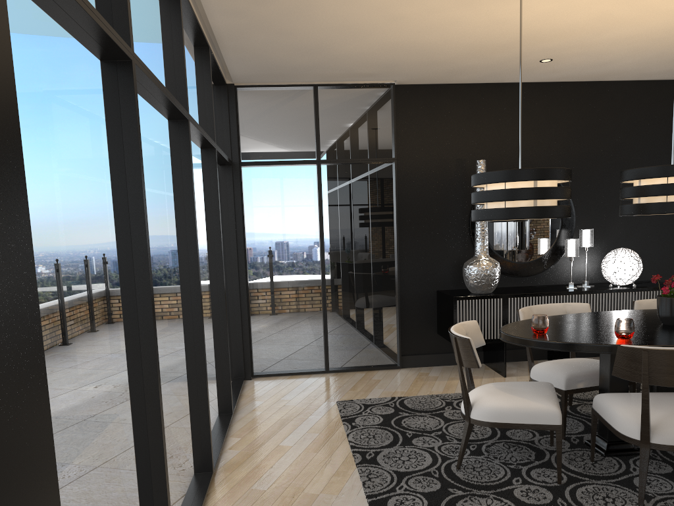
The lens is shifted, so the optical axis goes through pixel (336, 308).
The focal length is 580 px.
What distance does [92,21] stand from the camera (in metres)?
1.65

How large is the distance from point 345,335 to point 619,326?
303 centimetres

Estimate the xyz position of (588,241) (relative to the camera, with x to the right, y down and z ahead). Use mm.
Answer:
(2408, -643, 5557)

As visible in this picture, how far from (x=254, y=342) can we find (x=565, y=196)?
3406mm

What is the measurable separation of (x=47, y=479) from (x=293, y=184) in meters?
4.68

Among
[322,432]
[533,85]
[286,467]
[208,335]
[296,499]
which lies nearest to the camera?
[296,499]

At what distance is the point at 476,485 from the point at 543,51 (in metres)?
3.46

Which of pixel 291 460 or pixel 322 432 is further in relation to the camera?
pixel 322 432

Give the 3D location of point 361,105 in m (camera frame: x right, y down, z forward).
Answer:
(0.23, -1.91, 5.47)

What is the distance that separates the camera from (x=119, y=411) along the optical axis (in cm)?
188

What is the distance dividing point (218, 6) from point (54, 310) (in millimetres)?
2719

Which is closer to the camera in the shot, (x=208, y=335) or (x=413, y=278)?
(x=208, y=335)

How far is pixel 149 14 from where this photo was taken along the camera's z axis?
8.38ft

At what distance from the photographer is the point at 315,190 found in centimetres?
553

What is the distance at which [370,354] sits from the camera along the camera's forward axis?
5.79 meters

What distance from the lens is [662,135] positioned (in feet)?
18.9

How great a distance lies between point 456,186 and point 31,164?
189 inches

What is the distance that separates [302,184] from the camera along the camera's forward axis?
5510 mm

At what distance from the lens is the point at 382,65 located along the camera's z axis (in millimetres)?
4831

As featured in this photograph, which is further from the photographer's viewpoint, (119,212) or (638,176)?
(638,176)

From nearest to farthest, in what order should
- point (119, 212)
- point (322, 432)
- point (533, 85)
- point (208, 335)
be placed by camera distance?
point (119, 212) < point (208, 335) < point (322, 432) < point (533, 85)

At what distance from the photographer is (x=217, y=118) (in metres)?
4.84

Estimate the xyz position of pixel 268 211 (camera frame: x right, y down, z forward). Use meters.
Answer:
(-0.65, -0.92, 5.51)
